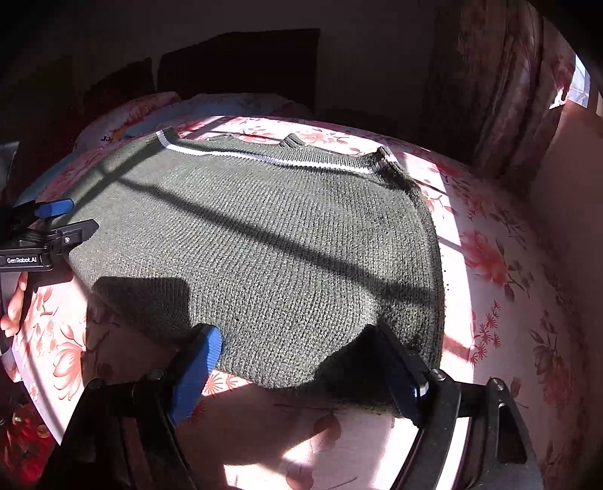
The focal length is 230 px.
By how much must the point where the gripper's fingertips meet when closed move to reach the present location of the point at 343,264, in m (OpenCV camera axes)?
(0.025, -0.036, 0.002)

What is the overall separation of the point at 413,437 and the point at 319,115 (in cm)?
166.4

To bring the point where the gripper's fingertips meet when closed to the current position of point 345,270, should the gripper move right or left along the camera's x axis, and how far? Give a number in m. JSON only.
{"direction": "right", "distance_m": 0.026}

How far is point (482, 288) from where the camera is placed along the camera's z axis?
0.529ft

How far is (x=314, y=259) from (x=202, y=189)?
0.395 feet

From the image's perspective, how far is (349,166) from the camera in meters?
0.228

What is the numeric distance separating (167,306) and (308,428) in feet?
0.344

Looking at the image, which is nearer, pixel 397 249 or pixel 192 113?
pixel 397 249

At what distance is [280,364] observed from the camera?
0.344 feet

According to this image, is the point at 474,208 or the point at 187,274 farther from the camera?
the point at 474,208

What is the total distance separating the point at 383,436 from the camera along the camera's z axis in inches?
3.81

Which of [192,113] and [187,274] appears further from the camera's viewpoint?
[192,113]

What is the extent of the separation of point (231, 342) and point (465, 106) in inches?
38.58

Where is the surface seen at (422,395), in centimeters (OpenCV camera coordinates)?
(4.3, 4.5, 6.2)

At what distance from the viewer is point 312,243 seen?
0.470 feet

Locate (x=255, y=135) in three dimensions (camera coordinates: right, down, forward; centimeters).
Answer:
(-7.1, -21.7, 35.0)

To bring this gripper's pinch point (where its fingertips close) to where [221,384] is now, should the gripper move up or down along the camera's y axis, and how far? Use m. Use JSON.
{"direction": "down", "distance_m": 0.032}

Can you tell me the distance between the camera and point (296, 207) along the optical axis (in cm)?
16.7

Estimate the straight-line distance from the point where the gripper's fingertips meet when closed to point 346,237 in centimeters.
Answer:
6.3

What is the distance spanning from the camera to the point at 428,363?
96 millimetres

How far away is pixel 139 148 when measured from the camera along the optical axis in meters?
0.260

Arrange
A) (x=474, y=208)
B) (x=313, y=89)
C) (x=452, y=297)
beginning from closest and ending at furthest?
(x=452, y=297) < (x=474, y=208) < (x=313, y=89)

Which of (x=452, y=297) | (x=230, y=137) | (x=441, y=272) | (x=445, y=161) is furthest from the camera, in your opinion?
(x=445, y=161)

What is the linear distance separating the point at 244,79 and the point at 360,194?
175.7 cm

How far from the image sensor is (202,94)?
1.031 meters

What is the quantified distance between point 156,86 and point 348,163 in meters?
2.419

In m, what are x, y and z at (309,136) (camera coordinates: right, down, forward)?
(0.022, -0.215, 0.353)
